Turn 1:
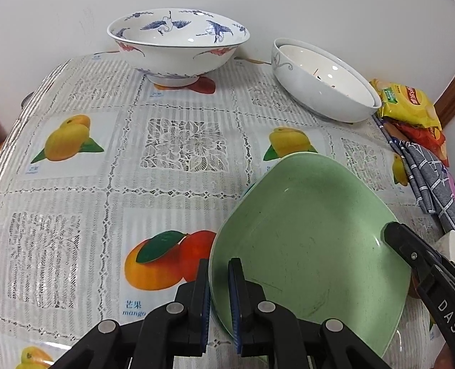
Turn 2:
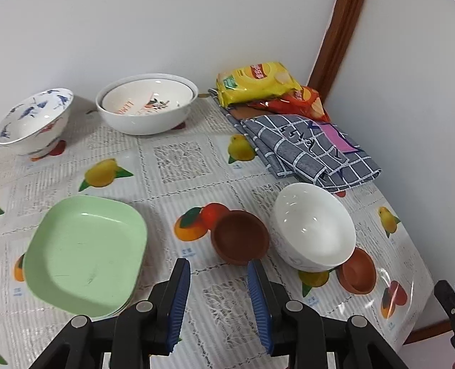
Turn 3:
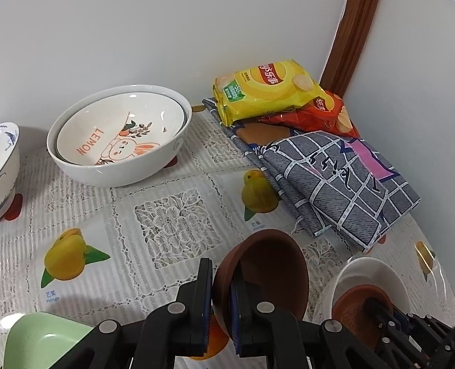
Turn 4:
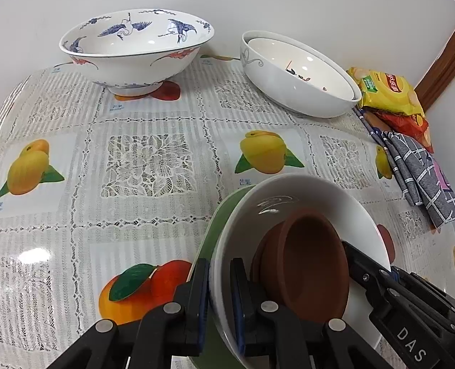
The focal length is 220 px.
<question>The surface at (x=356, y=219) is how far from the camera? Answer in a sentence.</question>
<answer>The range from the camera to the surface at (x=356, y=219) is 5.2 inches.</answer>
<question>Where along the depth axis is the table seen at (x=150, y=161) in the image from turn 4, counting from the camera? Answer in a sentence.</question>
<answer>The table seen at (x=150, y=161) in the image from turn 4 lies at roughly 7.5 inches from the camera.</answer>
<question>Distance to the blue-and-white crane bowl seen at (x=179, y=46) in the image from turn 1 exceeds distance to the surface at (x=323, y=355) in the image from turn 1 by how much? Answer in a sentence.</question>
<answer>Along the depth axis, the blue-and-white crane bowl seen at (x=179, y=46) in the image from turn 1 lies beyond the surface at (x=323, y=355) in the image from turn 1 by 5.0 inches.</answer>
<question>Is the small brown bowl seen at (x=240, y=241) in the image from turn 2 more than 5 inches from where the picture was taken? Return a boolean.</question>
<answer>True</answer>
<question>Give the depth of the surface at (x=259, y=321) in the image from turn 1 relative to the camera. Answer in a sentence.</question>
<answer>The surface at (x=259, y=321) in the image from turn 1 sits 2.7 inches from the camera.</answer>
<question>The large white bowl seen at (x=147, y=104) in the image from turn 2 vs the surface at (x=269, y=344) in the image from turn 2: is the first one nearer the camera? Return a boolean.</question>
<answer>False</answer>
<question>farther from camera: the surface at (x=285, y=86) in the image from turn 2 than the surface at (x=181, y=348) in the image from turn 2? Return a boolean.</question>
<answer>True</answer>
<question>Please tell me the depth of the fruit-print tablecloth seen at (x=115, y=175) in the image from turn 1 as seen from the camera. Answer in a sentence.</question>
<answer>The fruit-print tablecloth seen at (x=115, y=175) in the image from turn 1 lies at roughly 7.0 inches from the camera.</answer>
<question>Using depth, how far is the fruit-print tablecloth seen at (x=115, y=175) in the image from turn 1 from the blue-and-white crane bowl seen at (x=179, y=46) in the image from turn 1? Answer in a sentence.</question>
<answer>A string stretched from the fruit-print tablecloth seen at (x=115, y=175) in the image from turn 1 to the blue-and-white crane bowl seen at (x=179, y=46) in the image from turn 1 would measure 5.4 inches.</answer>
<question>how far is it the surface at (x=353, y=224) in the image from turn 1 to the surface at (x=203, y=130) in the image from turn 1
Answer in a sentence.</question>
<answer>In the real scene, the surface at (x=353, y=224) in the image from turn 1 and the surface at (x=203, y=130) in the image from turn 1 are separated by 6.8 inches, point to point.</answer>
